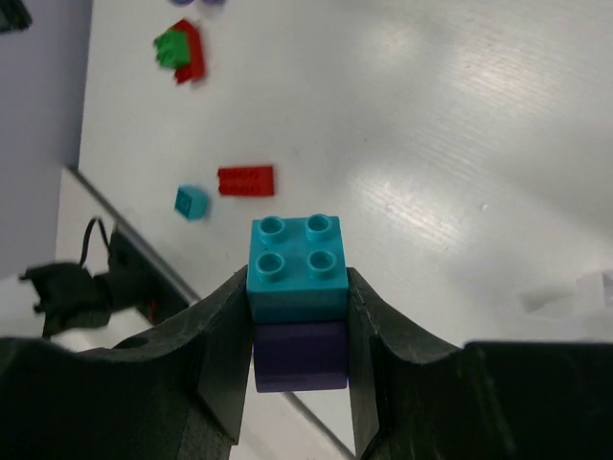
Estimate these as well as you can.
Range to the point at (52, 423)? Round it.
About 0.04 m
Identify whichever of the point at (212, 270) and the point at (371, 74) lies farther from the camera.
The point at (212, 270)
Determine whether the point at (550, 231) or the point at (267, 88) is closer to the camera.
The point at (550, 231)
